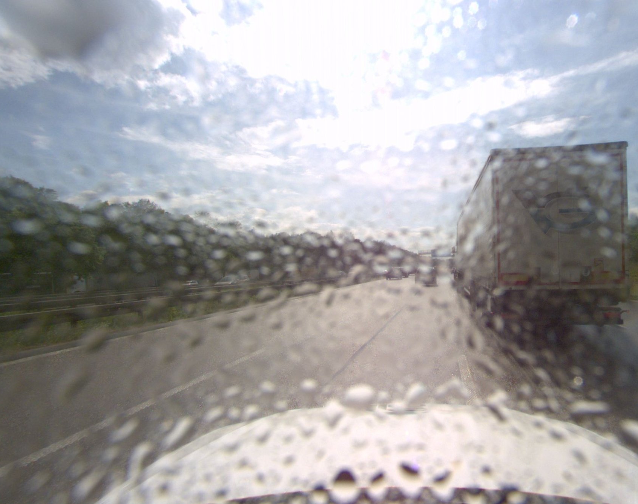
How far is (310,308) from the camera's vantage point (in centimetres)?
1415

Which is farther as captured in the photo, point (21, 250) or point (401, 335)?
point (21, 250)

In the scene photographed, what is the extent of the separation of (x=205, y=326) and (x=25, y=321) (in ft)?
11.6

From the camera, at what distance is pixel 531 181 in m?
6.50

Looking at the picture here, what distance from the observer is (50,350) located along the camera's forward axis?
8.92m

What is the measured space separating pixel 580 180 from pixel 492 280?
248 centimetres

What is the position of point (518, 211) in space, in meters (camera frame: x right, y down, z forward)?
(3.87, -0.79, 6.53)

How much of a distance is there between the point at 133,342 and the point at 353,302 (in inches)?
357

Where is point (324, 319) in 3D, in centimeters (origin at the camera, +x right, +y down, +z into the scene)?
(26, 204, 1129)

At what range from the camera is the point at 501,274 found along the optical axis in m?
6.59

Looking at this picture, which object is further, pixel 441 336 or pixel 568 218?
pixel 441 336

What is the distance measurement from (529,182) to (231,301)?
12.5 metres

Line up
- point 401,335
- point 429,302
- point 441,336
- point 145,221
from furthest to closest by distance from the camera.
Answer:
1. point 145,221
2. point 429,302
3. point 401,335
4. point 441,336

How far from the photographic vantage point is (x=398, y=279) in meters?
45.5

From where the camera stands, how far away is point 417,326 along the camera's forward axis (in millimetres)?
8925

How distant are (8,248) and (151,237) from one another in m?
17.2

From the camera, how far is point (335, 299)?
18085mm

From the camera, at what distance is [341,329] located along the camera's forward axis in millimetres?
9182

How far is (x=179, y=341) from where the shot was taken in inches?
337

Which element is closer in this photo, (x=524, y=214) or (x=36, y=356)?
(x=524, y=214)

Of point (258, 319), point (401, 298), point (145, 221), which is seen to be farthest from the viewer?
point (145, 221)

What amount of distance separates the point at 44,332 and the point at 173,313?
318 centimetres

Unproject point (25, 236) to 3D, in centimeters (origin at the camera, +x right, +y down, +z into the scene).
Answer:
(-2583, -130, 3950)
